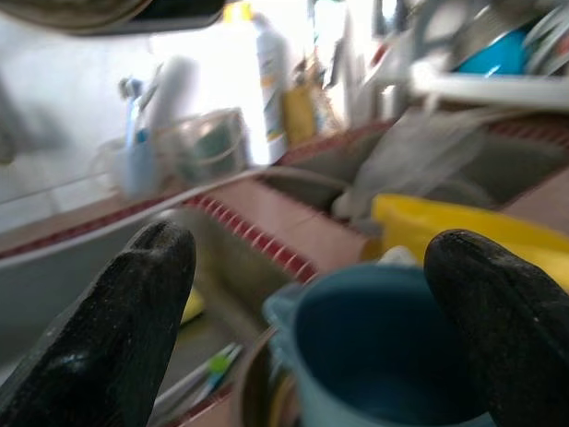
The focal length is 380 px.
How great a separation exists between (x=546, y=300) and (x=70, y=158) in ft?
1.807

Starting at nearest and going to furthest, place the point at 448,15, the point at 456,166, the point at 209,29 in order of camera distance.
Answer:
the point at 209,29, the point at 456,166, the point at 448,15

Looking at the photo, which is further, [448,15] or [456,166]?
[448,15]

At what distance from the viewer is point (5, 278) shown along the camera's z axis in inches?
16.31

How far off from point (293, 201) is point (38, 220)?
0.342 meters

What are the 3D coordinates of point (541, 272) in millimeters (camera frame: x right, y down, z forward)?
(51, 12, 73)

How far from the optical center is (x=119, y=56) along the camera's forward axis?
0.492m

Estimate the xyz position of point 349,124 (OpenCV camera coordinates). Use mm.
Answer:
(119, -164, 684)

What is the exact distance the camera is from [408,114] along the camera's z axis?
666 mm

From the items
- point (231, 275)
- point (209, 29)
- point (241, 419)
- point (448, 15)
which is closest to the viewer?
point (241, 419)

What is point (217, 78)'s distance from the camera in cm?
55.0

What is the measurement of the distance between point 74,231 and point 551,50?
777 millimetres

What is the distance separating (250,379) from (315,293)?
0.079 metres

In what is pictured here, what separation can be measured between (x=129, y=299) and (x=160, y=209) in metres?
0.445

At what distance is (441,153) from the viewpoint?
0.617m

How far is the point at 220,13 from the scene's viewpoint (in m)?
0.524

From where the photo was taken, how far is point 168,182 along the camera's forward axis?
0.519 m

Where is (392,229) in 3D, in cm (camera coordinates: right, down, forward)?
(7.0, 1.0, 24.0)

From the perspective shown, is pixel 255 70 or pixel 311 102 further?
pixel 311 102

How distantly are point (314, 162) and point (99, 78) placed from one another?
13.52 inches

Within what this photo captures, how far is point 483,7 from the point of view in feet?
2.336

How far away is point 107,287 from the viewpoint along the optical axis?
0.212ft

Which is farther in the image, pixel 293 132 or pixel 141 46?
pixel 293 132
